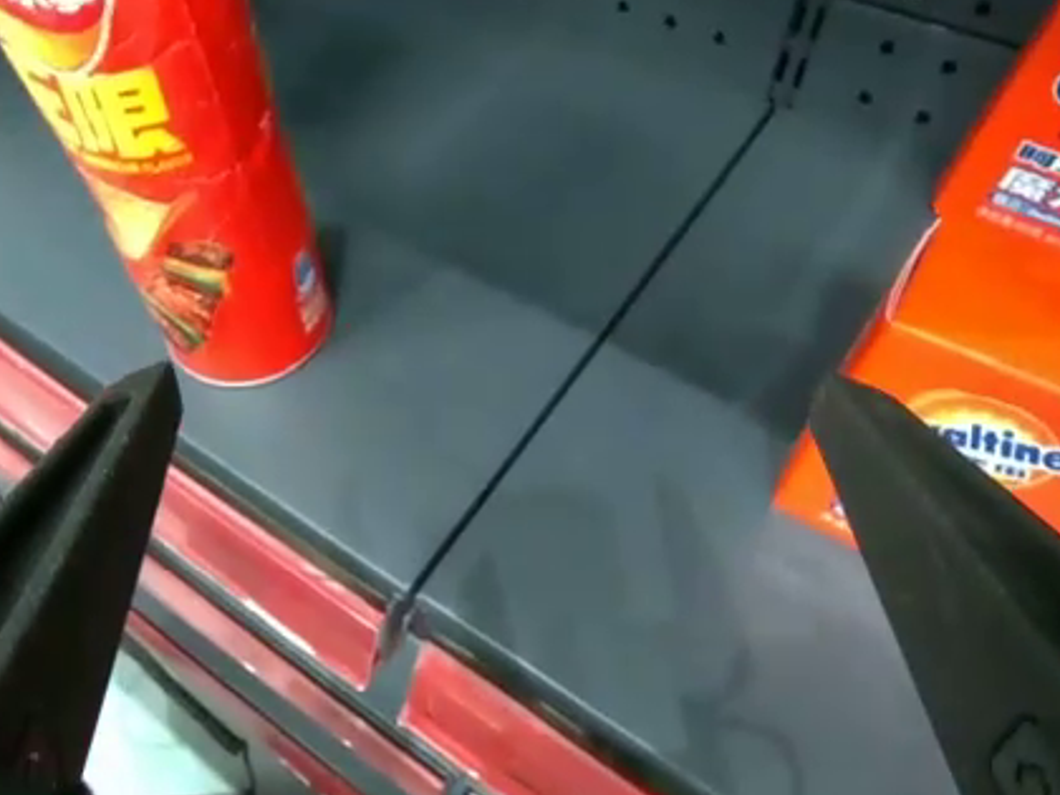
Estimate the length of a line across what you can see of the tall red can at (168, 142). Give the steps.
Actual size ≈ 5.7 cm
Endpoints: (89, 187), (266, 89)
Size in the image = √((266 - 89)² + (187 - 89)²) = 202 px
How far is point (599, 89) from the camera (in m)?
0.41
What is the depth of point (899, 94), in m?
0.35
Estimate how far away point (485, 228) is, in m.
0.36
